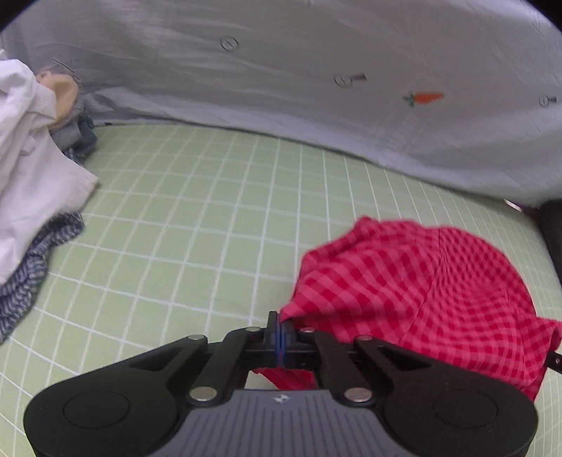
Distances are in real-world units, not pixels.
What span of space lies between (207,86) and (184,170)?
0.18 metres

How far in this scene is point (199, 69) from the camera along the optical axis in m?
0.35

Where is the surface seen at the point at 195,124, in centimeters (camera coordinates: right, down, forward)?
(-16.2, -24.3, 43.2)

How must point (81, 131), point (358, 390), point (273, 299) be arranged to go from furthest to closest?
point (81, 131) > point (273, 299) > point (358, 390)

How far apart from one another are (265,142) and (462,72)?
36.9 centimetres

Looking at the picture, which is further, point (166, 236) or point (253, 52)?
point (253, 52)

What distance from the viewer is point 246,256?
282 mm

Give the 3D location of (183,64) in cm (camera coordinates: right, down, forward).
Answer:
(-17.1, -32.8, 34.3)

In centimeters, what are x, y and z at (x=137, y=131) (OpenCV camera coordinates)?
(-27.4, -23.2, 40.4)

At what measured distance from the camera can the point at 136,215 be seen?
289 millimetres

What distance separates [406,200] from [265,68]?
322 mm

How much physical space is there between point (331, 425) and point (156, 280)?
0.795 feet

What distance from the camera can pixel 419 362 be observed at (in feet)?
0.24

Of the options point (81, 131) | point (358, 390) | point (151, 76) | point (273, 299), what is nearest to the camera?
point (358, 390)

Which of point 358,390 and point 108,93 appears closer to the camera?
point 358,390

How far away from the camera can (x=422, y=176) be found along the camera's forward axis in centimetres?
43.7

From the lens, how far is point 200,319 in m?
0.23

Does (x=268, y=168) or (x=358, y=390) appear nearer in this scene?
(x=358, y=390)

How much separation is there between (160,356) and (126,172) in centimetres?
35.8

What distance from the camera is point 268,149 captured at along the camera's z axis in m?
0.41

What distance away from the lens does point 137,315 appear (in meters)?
0.22

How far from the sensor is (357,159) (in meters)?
0.44

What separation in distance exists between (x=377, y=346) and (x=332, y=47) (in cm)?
40.5
